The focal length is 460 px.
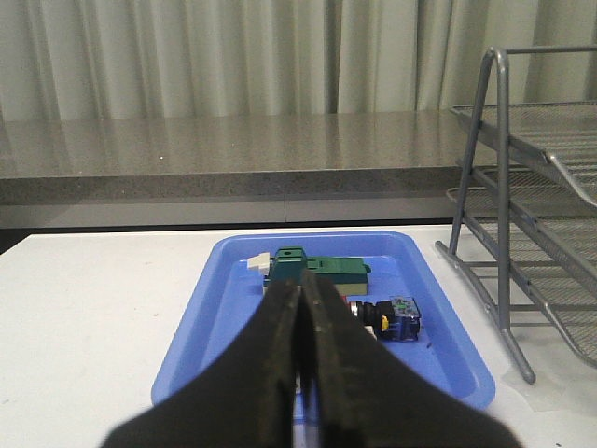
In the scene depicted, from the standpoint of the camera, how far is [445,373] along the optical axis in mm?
397

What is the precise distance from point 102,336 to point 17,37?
1078mm

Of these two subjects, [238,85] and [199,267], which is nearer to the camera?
[199,267]

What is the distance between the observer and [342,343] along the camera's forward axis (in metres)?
0.081

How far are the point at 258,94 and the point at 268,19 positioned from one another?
19.2cm

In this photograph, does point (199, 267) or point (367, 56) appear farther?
point (367, 56)

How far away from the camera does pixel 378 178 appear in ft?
2.302

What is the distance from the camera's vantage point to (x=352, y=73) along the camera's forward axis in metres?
1.208

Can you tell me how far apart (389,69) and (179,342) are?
3.196 feet

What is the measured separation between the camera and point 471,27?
46.37 inches

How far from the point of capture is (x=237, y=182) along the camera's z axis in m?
0.711

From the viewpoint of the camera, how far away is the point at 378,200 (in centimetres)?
71.9

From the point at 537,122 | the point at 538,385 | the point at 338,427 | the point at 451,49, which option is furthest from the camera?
the point at 451,49

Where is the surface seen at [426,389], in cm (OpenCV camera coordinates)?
(1.9, 2.7, 6.7)

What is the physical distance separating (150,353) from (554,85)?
1.232 m

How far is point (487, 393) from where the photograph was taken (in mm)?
338

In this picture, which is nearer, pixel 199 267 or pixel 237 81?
pixel 199 267

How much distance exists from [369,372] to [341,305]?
2.8cm

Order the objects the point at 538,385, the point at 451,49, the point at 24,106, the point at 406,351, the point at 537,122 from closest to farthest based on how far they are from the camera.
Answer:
the point at 538,385 < the point at 406,351 < the point at 537,122 < the point at 451,49 < the point at 24,106

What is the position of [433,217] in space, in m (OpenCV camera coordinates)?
(0.212, 0.022, 0.726)

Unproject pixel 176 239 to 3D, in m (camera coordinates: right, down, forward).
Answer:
(-0.188, 0.055, 0.703)

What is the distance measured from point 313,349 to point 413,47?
1204mm

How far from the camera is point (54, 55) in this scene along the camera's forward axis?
1207 millimetres
